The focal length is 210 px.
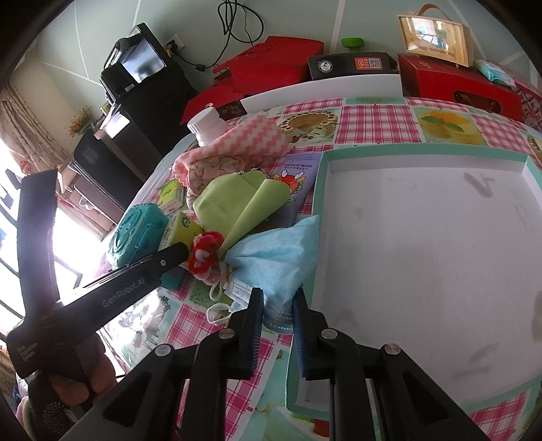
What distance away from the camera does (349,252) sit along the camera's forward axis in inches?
6.35

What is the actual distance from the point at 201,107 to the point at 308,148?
1.685 feet

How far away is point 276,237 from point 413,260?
0.350 feet

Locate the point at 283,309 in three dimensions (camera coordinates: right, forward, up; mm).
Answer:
(5, 109, -38)

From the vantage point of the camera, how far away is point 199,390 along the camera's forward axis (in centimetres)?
4.7

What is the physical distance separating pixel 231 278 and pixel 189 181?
0.152 meters

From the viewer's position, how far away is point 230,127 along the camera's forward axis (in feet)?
0.897

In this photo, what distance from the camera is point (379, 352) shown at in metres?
0.067

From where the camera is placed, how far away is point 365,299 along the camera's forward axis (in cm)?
13.6

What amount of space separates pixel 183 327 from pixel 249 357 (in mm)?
157

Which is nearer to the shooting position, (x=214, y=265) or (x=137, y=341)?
(x=214, y=265)

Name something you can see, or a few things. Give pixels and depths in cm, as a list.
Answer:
- blue face mask (281, 258): 12.9 cm
- red-and-white fuzzy ornament (205, 254): 15.9 cm
- baby wipes pack (298, 176): 22.0 cm
- green cloth (233, 207): 21.5 cm

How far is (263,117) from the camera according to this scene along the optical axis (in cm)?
25.3

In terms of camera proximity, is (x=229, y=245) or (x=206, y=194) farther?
(x=206, y=194)

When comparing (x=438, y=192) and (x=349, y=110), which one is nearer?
(x=438, y=192)

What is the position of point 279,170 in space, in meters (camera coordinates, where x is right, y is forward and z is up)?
(0.006, 0.241, 0.083)

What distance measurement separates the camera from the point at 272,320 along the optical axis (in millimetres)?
112

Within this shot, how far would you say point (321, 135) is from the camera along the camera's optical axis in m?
0.271
